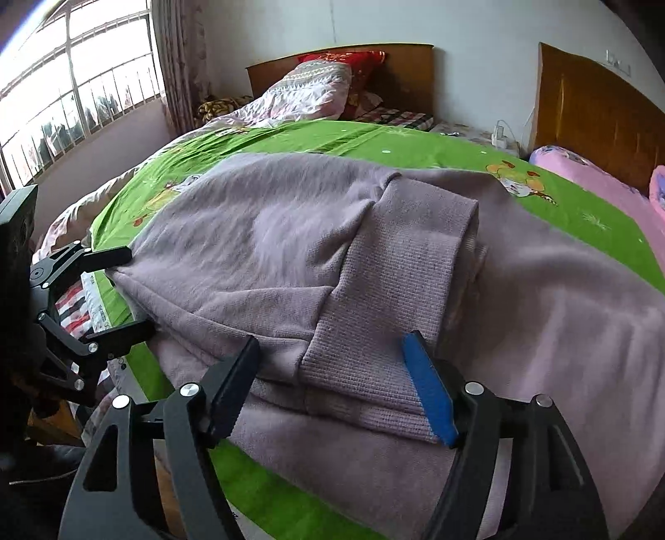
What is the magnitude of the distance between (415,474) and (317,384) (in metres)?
0.061

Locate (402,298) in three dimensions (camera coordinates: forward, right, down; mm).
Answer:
(123, 34, 11)

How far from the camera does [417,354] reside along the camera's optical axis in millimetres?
99

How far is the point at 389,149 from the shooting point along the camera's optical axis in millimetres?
358

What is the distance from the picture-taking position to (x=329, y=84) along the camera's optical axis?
1005 millimetres

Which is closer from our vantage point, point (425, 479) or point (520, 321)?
point (425, 479)

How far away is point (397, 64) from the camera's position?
110.1 cm

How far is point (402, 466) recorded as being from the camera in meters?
0.085

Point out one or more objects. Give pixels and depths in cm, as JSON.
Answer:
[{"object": "ribbed waistband", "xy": [395, 291], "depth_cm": 12.6}]

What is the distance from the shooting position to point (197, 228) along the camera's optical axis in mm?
190

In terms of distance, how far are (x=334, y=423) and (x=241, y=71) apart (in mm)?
2501

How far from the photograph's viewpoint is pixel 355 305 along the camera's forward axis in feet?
0.403

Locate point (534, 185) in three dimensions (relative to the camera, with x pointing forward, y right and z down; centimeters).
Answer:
(27.6, 29.7, -13.5)

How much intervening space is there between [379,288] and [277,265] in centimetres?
6.1

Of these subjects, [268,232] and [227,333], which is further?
[268,232]

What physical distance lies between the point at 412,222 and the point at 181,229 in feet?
0.606

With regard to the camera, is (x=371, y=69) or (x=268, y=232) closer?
(x=268, y=232)

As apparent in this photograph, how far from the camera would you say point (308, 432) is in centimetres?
10.0
